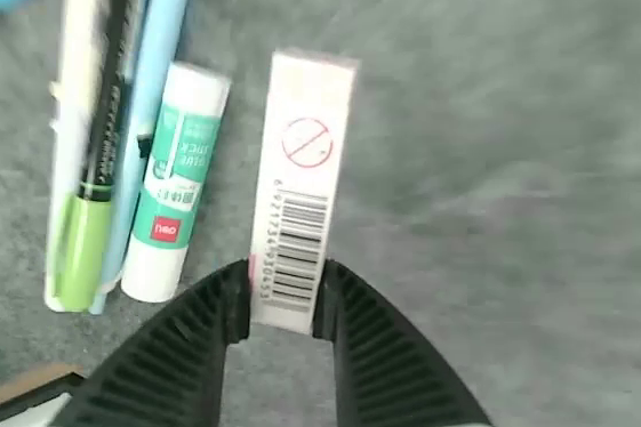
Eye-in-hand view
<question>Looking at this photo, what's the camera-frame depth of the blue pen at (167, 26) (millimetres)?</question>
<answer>Approximately 169 mm.</answer>
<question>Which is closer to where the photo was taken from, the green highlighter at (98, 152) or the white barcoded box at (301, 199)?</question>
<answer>The white barcoded box.</answer>
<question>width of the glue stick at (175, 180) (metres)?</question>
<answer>Approximately 0.019 m.</answer>
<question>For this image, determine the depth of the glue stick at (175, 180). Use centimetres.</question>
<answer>Approximately 17.5 cm.</answer>
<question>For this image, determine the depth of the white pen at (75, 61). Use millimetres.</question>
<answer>Approximately 168 mm.</answer>
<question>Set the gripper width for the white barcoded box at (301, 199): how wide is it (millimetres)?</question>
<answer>Approximately 18 mm.</answer>
